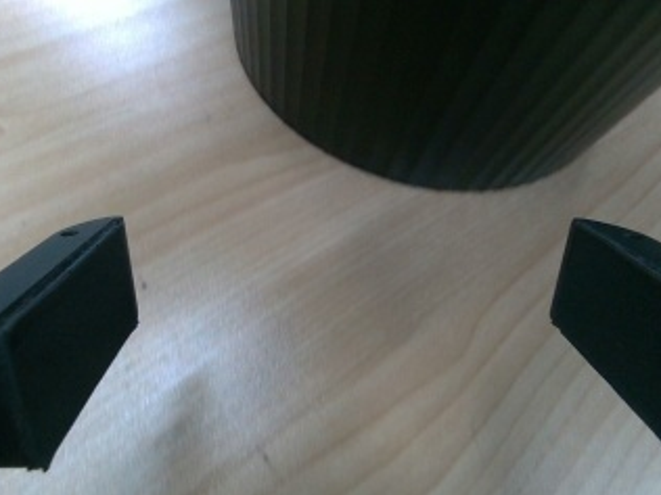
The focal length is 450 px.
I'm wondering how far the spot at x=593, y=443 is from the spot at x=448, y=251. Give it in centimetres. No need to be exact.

around 8 centimetres

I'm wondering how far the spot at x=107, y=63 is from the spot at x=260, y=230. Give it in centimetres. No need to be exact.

around 11 centimetres

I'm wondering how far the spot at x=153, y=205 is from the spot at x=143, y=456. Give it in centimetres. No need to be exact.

around 9 centimetres

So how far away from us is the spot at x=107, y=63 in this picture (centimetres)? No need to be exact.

around 20 centimetres

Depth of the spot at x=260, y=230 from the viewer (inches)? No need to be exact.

around 7 inches

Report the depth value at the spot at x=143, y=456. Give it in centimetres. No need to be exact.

around 13 centimetres

